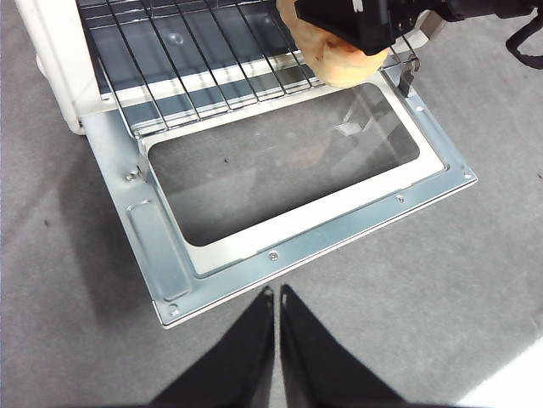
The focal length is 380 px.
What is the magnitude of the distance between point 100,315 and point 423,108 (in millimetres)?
327

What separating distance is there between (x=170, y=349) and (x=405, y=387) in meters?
0.181

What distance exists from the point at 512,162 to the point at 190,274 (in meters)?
0.374

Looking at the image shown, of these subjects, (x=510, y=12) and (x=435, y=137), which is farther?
(x=435, y=137)

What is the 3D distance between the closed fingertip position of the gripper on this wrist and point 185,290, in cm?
13.0

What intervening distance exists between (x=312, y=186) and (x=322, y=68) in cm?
11.0

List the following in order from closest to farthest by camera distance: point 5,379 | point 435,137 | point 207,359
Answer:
point 207,359 < point 5,379 < point 435,137

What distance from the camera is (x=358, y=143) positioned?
0.388m

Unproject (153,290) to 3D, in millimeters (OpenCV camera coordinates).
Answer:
(-77, 53, 241)

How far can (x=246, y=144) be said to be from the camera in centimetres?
35.6

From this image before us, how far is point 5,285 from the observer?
0.263m

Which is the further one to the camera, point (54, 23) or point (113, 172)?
point (113, 172)

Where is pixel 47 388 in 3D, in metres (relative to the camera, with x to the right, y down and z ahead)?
(-0.146, 0.116, 0.245)

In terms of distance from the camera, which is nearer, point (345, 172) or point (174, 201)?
point (174, 201)

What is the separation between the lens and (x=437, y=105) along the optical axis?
1.432 feet

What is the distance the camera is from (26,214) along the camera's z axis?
285 mm

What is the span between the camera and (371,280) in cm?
33.0

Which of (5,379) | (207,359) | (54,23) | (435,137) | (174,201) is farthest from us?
(435,137)

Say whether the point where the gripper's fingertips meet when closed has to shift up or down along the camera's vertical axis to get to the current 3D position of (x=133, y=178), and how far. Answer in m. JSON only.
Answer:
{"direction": "up", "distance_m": 0.045}

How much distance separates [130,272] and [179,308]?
6.8 centimetres

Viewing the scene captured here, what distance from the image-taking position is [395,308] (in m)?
0.326

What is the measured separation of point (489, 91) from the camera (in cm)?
46.8

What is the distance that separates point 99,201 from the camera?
30.1 cm

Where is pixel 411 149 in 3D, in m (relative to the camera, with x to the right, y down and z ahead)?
(0.138, -0.058, 0.401)

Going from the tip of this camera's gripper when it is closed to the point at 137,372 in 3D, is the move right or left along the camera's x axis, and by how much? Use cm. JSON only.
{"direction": "left", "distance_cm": 9.5}

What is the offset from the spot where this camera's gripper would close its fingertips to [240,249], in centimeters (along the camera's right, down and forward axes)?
(-2.6, 0.5, 13.6)

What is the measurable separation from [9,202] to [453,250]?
37.3 centimetres
